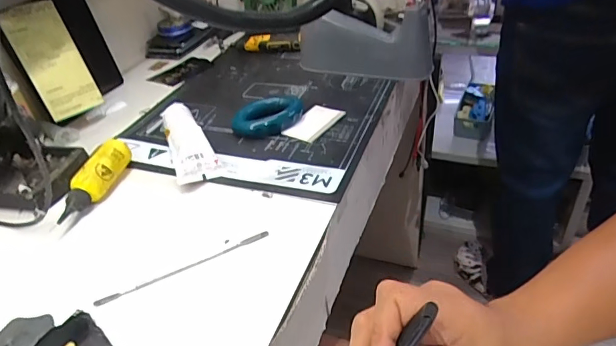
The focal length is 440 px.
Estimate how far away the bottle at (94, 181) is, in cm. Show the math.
Edges: (125, 142), (58, 224)
True size ≈ 12.0 cm
Size in pixels = sqrt((125 - 58)^2 + (224 - 142)^2) = 106 px
Distance from the camera = focal length * true size / size in pixels = 440 * 12.0 / 106 = 49.8 cm
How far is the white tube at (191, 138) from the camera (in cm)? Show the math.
Edges: (180, 102), (199, 181)
True size ≈ 10.1 cm
Size in pixels = sqrt((199 - 180)^2 + (181 - 102)^2) = 81 px
Distance from the camera = focal length * true size / size in pixels = 440 * 10.1 / 81 = 54.9 cm
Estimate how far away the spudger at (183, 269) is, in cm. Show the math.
Edges: (93, 305), (268, 232)
True size ≈ 17.5 cm
Size in pixels = sqrt((268 - 93)^2 + (305 - 232)^2) = 190 px
Distance from the camera = focal length * true size / size in pixels = 440 * 17.5 / 190 = 40.5 cm
